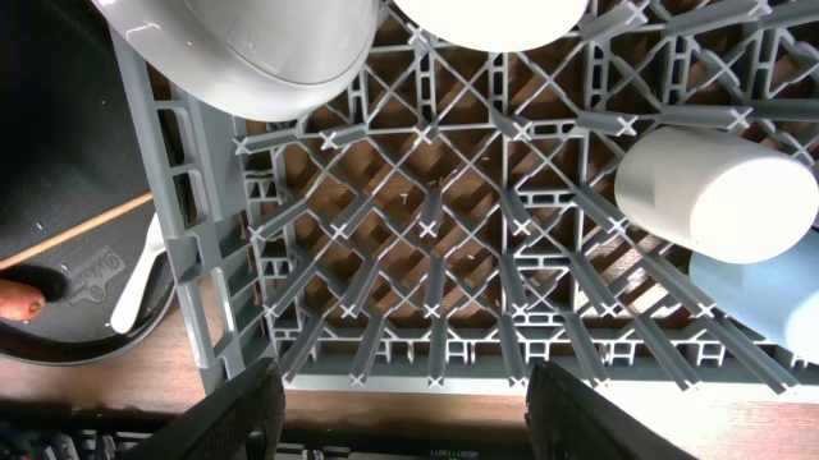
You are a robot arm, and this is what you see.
side shift to align with the white cup at [712, 191]: 14.1 centimeters right
fingertip plane to the white cup at [712, 191]: 11.0 centimeters
